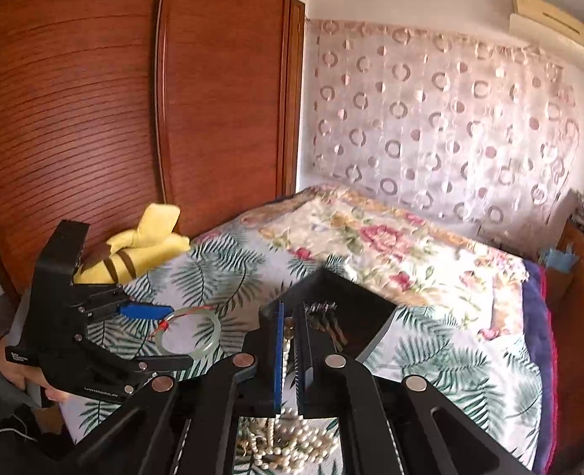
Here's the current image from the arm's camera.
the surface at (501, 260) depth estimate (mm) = 990
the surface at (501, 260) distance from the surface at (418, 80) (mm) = 1409
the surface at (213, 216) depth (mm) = 1154
